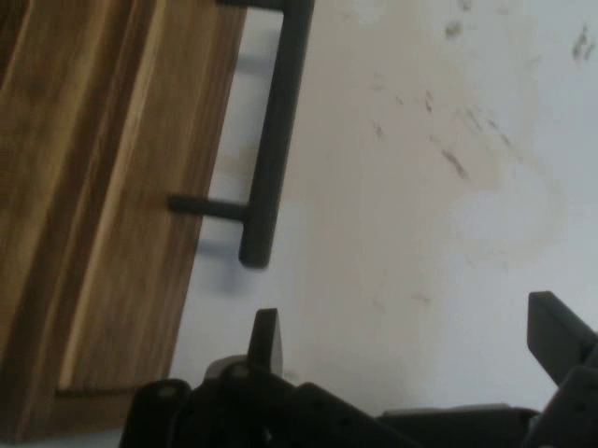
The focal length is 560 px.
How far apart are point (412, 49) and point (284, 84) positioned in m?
0.115

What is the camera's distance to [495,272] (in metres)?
0.329

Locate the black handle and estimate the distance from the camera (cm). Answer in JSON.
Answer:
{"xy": [271, 141], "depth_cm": 29.1}

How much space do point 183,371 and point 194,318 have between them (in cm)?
3.1

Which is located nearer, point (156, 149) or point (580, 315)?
point (156, 149)

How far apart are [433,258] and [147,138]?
177 mm

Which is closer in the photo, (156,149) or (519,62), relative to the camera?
(156,149)

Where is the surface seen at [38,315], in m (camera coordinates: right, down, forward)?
(-0.096, 0.034, 0.210)

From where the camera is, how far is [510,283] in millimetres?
326

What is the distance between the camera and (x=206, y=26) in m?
0.317

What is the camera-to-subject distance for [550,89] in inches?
14.02

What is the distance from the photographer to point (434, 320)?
325mm

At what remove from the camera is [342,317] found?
33.1 cm

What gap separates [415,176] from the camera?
35.0 cm

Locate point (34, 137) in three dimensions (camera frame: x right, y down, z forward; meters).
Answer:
(-0.105, -0.034, 0.225)

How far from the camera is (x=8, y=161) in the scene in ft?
0.729

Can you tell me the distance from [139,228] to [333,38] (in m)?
0.200

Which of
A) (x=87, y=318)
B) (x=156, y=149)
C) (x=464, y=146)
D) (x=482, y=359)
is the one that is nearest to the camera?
(x=87, y=318)
